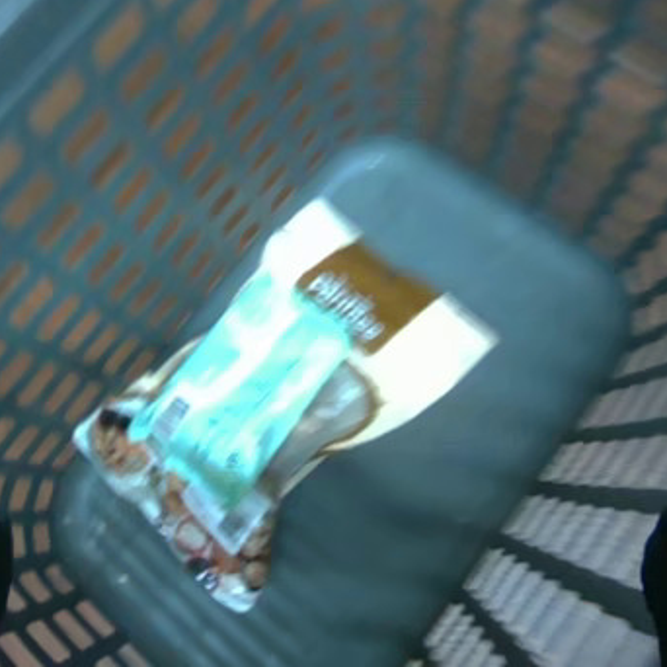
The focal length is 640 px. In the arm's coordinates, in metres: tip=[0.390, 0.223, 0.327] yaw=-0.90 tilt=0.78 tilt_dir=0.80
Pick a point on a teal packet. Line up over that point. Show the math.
Teal packet: pixel (217, 422)
Where the gripper would land: (364, 530)
Gap right in the picture ≈ -0.078 m
Gap up in the picture ≈ 0.057 m
Picture right, in the arm's axes = (cos(yaw), sin(yaw)) = (cos(-0.90), sin(-0.90)) = (0.622, -0.783)
Picture up, in the arm's axes = (-sin(yaw), cos(yaw)) = (0.783, 0.622)
Move = gap right · picture right + gap up · picture up = -0.078 · (0.622, -0.783) + 0.057 · (0.783, 0.622) = (-0.004, 0.097) m
Target = tip + move = (0.390, 0.223) + (-0.004, 0.097) = (0.386, 0.320) m
Distance to move = √((-0.004)² + 0.097²) = 0.097 m
Lined up before the move (within 0.02 m)? 0.097 ≥ 0.02, so no
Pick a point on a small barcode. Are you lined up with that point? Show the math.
Small barcode: pixel (174, 414)
Where the gripper would land: (364, 530)
Gap right in the picture ≈ -0.104 m
Gap up in the picture ≈ 0.061 m
Picture right, in the arm's axes = (cos(yaw), sin(yaw)) = (cos(-0.90), sin(-0.90)) = (0.622, -0.783)
Picture up, in the arm's axes = (-sin(yaw), cos(yaw)) = (0.783, 0.622)
Move = gap right · picture right + gap up · picture up = -0.104 · (0.622, -0.783) + 0.061 · (0.783, 0.622) = (-0.017, 0.119) m
Target = tip + move = (0.390, 0.223) + (-0.017, 0.119) = (0.373, 0.342) m
Distance to move = √((-0.017)² + 0.119²) = 0.120 m
Lined up (within 0.02 m)? 0.120 ≥ 0.02, so no
